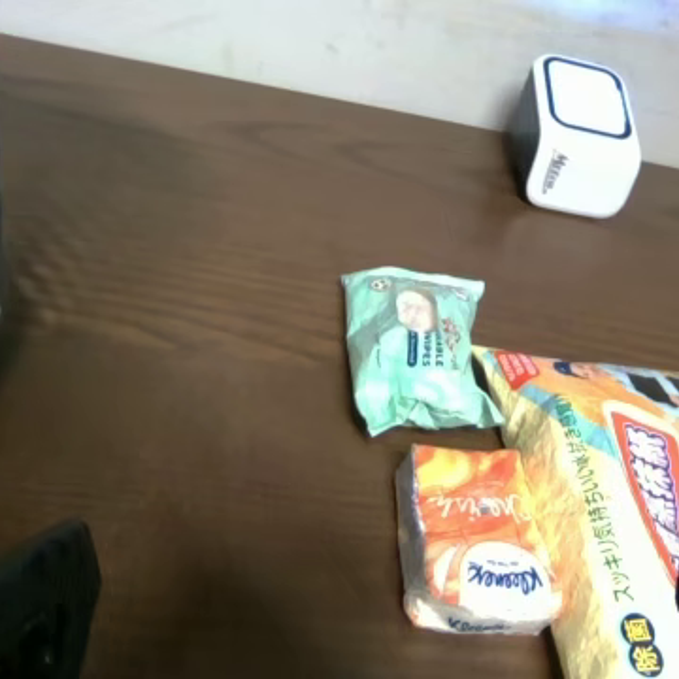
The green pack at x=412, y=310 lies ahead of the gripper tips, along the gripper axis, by 22.2 cm.
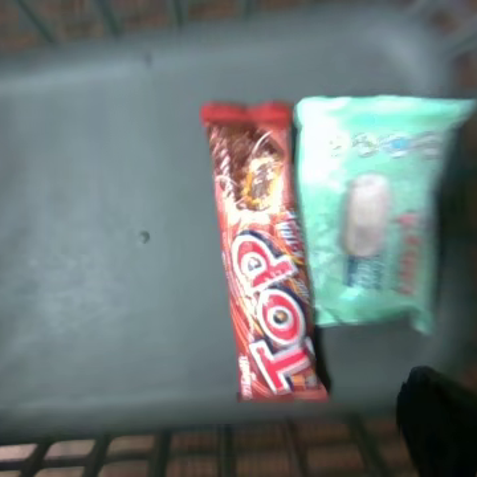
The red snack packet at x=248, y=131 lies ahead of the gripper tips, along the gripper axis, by 17.0 cm.
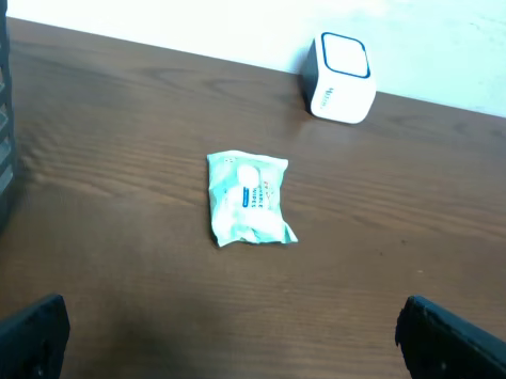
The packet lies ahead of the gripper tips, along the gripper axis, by 22.2 cm.
